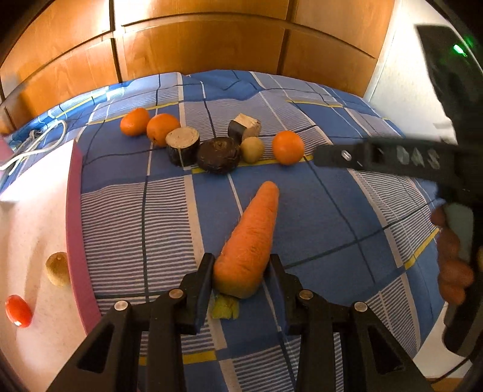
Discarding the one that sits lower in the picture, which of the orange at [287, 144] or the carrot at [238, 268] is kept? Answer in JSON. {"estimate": "the orange"}
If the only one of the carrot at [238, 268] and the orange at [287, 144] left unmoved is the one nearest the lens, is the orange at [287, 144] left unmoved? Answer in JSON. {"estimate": "no"}
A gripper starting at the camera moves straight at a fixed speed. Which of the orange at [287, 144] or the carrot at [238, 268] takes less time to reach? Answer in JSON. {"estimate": "the carrot"}
